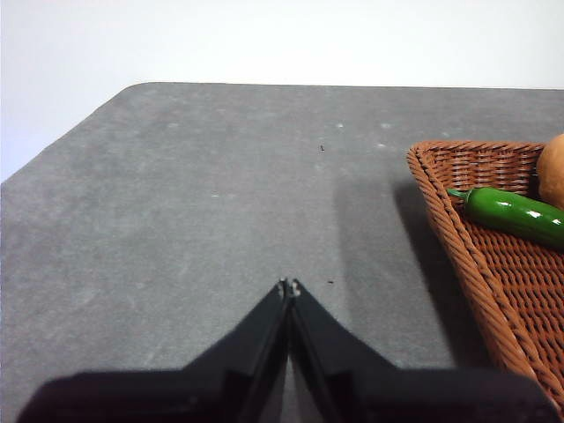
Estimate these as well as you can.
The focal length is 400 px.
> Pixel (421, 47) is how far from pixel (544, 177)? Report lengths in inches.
17.2in.
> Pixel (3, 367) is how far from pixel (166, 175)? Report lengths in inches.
9.5in.
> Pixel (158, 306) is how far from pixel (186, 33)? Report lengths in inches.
22.1in.
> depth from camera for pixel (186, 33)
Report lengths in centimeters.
68.9cm.
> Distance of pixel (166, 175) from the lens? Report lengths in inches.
17.2in.
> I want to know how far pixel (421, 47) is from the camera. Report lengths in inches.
27.3in.
